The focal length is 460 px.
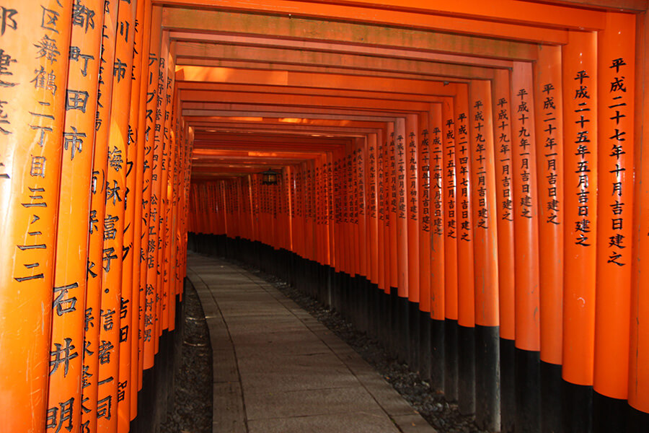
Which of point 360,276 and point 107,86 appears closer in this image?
point 107,86

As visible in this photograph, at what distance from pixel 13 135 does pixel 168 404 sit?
4325mm

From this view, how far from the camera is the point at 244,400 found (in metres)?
5.21

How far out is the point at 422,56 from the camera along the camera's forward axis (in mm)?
3898

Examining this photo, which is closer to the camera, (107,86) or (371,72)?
(107,86)

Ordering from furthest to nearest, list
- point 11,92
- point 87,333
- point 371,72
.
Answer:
point 371,72, point 87,333, point 11,92

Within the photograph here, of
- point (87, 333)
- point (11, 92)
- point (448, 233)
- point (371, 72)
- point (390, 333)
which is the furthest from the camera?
point (390, 333)

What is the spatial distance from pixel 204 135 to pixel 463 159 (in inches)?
202

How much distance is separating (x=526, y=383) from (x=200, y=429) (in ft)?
10.6

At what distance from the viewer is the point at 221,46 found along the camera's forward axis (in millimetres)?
4008

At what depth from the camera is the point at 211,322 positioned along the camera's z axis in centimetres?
896

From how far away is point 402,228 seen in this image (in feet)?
21.3

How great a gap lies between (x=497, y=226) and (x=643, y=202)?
147 centimetres

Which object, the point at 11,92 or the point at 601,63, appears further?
the point at 601,63

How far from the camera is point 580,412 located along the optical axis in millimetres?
3473

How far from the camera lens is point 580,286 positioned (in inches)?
134

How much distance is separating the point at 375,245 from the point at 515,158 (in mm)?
3798

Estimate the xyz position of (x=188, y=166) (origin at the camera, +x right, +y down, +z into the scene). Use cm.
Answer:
(-218, -80, 739)

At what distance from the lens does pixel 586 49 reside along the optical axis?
133 inches

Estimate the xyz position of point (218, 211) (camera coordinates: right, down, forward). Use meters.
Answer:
(-4.76, -0.21, 20.81)

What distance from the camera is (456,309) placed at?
5266mm

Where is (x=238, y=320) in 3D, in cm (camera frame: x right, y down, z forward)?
(-170, 206, 912)

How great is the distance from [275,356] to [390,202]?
2863mm
